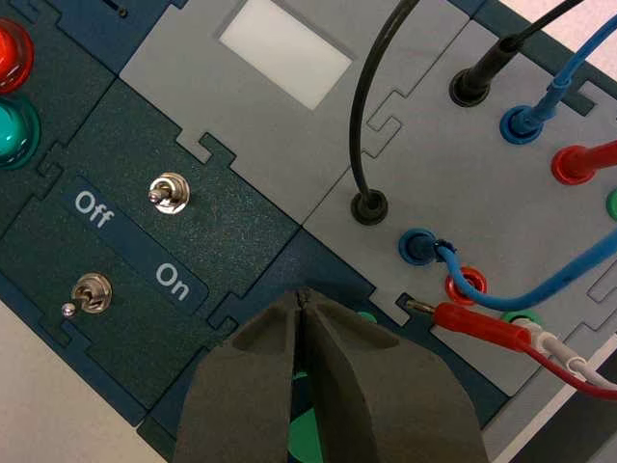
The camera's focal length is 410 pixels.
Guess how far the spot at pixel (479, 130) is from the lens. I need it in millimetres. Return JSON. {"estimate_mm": 154}
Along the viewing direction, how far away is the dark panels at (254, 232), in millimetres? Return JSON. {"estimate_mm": 160}
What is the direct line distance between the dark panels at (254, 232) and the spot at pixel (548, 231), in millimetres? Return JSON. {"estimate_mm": 107}
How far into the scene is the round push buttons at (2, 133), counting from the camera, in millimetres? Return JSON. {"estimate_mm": 157}
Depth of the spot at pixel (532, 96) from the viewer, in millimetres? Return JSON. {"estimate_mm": 153}
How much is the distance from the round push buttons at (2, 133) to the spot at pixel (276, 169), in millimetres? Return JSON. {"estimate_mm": 114}
